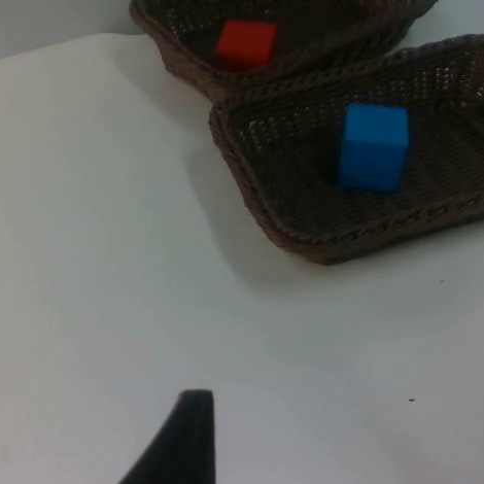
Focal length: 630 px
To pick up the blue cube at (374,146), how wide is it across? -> Approx. 0.051 metres.
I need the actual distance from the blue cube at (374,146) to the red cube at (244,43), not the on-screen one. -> Approx. 0.177 metres.
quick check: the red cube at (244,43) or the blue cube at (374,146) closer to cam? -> The blue cube.
